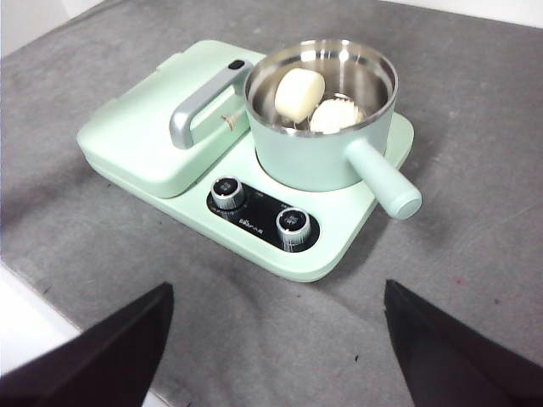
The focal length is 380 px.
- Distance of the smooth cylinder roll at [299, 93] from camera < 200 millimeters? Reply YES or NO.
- NO
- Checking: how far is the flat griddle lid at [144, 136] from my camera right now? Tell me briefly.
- Maybe 443 millimeters.
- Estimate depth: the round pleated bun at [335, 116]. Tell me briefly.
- The camera is 413 millimeters from the round pleated bun at [335, 116].
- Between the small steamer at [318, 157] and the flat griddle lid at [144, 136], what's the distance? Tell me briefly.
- Close to 210 millimeters.
